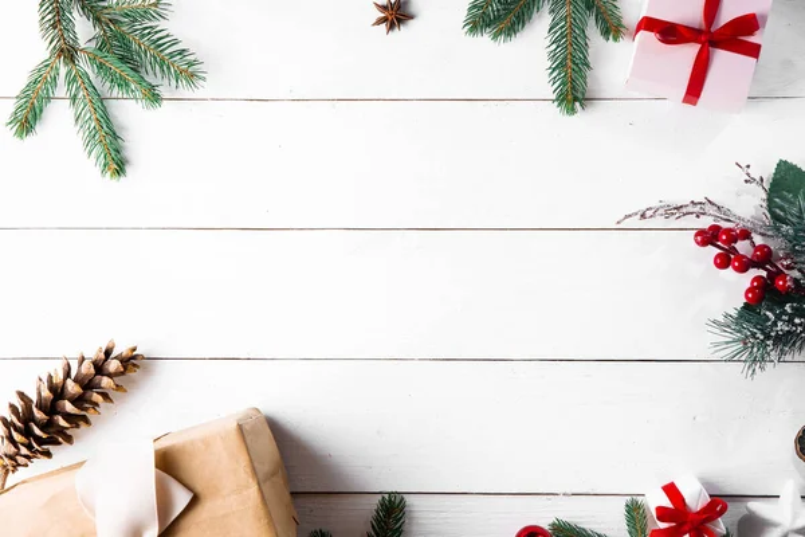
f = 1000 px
### Along the viewing direction, how far away is the berry cluster located at (746, 261) (cm)? A rough figure will do.
about 73 centimetres

### From where this photo was taken, how far away is the point at (589, 207) (cm)? A rough figure will do.
about 77 centimetres

### the camera and the point at (478, 61) more than 30 centimetres apart? (Y/N)
Y

### How far does the point at (729, 15) lie from the point of view of this shot (cm)? A rough figure will do.
about 72 centimetres

### Say the depth of the point at (717, 132). In cm, please. A rough figure will do.
about 77 centimetres

